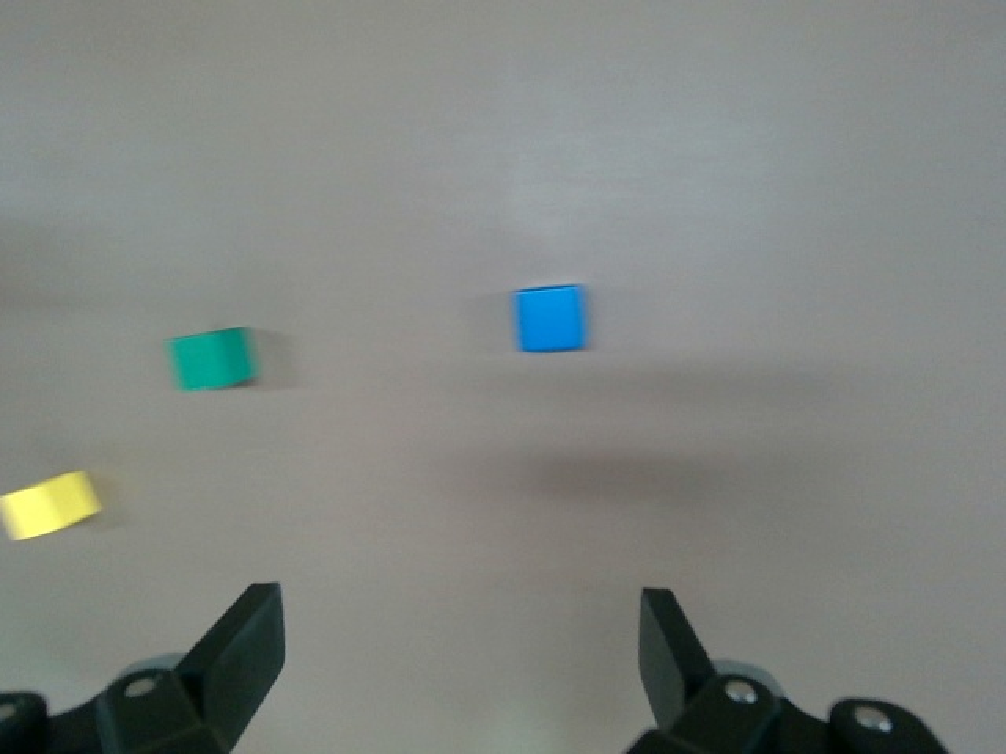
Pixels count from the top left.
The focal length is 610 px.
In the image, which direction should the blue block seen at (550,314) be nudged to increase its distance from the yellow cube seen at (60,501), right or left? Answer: right
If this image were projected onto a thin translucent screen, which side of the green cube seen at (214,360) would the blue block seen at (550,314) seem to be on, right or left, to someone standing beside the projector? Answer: right
